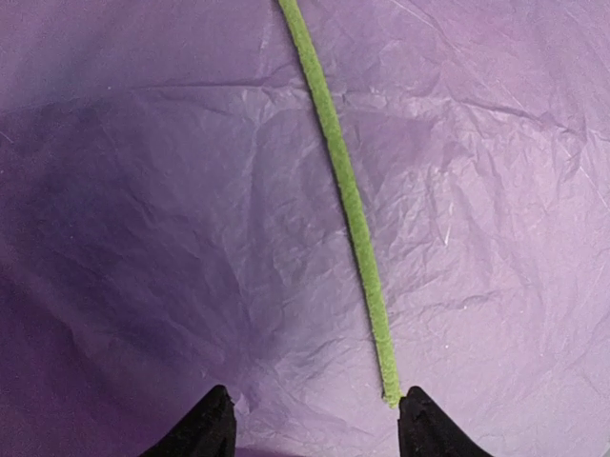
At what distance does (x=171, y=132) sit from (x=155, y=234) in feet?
0.152

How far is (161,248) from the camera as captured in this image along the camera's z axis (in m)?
0.134

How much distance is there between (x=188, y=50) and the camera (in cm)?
12.4

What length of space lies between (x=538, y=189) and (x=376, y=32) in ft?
0.349

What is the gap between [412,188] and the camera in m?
0.130

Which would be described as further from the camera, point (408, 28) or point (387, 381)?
point (387, 381)

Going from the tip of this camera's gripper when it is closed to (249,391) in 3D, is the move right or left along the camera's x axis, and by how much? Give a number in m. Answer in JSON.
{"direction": "left", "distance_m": 0.032}

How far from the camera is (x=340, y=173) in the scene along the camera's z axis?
12.9 cm

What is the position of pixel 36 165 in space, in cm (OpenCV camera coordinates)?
(-15.4, -4.1, 12.9)

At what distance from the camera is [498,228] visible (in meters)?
0.132

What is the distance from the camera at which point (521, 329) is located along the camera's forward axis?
13.9 cm

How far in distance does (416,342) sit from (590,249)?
113mm

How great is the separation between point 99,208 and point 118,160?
2.6 cm

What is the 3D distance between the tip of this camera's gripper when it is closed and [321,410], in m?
0.061

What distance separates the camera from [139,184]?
13.0 centimetres

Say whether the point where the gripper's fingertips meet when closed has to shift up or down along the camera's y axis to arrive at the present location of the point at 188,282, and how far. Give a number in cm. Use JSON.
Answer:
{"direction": "up", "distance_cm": 3.3}

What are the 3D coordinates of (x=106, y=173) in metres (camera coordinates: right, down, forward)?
(-0.099, -0.031, 0.130)

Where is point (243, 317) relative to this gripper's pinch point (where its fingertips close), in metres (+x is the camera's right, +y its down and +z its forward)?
(-0.032, -0.018, 0.044)

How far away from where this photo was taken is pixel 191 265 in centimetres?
13.5

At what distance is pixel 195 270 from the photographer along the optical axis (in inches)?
5.31

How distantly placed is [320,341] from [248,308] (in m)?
0.035

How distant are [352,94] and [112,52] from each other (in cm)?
12.3

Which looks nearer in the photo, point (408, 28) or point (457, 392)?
point (408, 28)

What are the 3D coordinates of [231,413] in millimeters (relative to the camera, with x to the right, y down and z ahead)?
(-27, 58, 93)
